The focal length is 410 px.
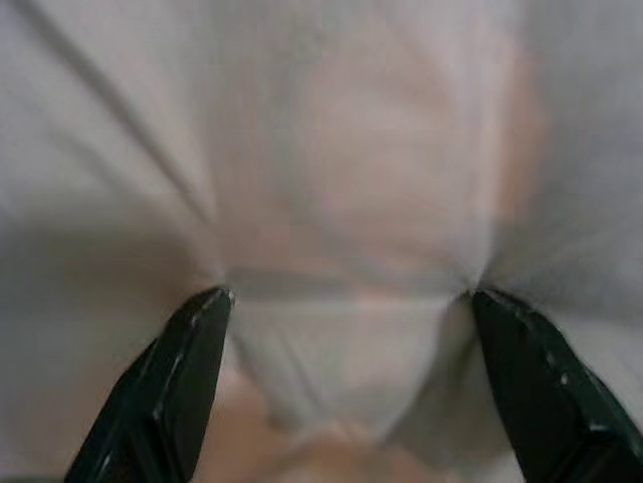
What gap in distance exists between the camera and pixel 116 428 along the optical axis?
2.54 inches

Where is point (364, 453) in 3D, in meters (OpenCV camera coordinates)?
(0.010, 0.056, 0.109)

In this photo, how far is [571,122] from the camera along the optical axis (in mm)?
89

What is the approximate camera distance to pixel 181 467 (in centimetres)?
7.5

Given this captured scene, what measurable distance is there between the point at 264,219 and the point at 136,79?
4.0 cm

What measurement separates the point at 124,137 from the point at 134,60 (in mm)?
16

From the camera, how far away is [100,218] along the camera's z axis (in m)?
0.093

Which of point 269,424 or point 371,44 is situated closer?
point 371,44

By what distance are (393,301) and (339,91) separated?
5.3 centimetres

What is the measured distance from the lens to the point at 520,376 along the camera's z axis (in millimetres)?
86

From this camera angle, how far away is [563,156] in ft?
0.303

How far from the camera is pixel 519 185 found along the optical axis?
9.7 cm

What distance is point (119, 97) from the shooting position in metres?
0.083

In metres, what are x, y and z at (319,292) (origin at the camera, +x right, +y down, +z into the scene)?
(-0.001, 0.013, 0.105)

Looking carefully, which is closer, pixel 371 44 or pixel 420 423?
pixel 371 44

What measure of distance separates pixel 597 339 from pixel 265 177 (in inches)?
3.60

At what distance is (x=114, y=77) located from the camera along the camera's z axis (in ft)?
0.266

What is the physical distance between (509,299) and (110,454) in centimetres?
8.5

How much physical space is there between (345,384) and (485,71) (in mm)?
81

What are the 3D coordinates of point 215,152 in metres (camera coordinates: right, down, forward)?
(-0.024, -0.019, 0.089)
